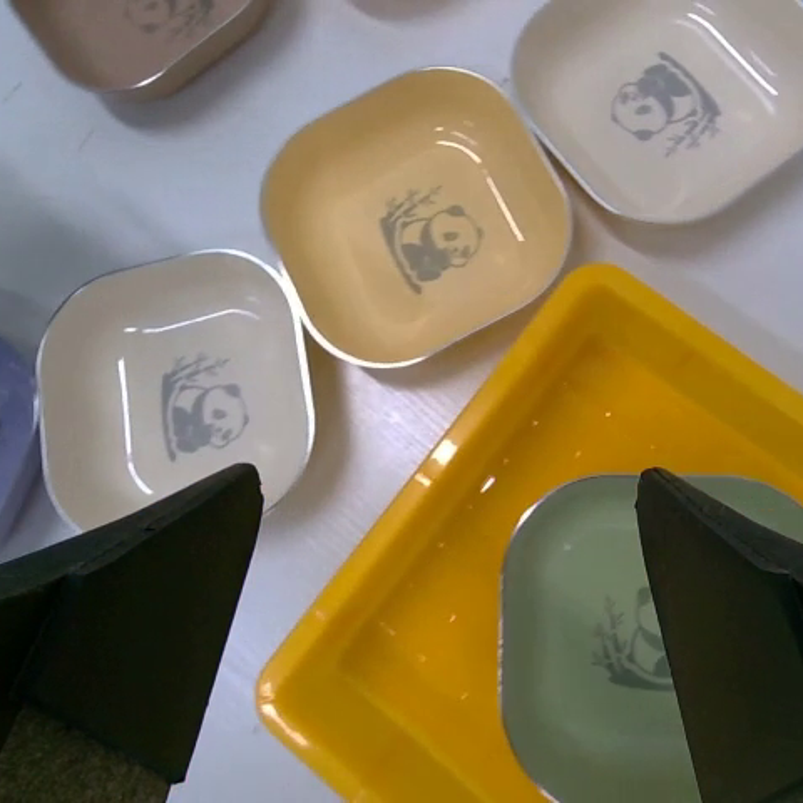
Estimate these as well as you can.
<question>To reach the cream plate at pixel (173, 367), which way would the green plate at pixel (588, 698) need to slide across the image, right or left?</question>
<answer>left</answer>
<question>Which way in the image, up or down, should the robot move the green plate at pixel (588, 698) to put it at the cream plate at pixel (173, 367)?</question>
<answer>up</answer>
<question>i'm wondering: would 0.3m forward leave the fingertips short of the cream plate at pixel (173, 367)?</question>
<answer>nope</answer>
